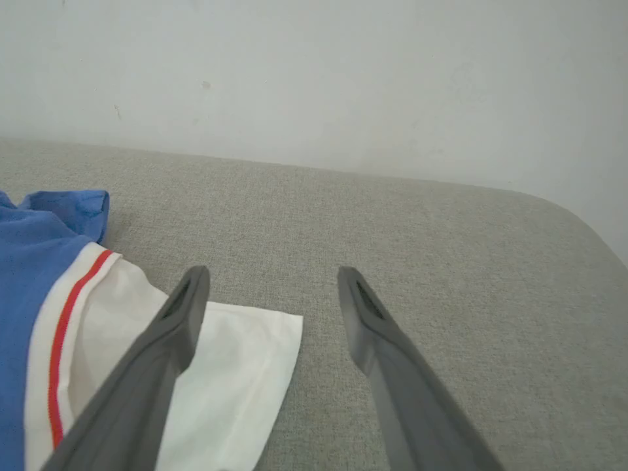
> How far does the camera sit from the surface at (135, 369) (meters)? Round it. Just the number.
0.07
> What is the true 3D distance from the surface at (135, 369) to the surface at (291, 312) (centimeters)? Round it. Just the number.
15
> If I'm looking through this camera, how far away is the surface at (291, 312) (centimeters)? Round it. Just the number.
21
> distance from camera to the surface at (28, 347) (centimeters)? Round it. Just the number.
13
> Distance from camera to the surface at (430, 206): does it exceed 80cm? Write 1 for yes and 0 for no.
0
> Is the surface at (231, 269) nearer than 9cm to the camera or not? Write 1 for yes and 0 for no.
0
